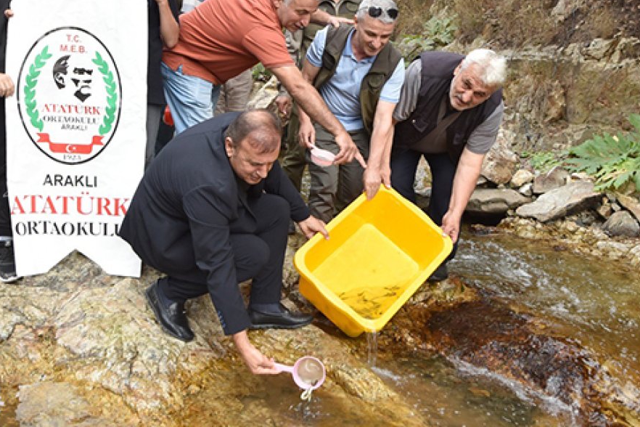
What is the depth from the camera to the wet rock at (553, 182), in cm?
568.8
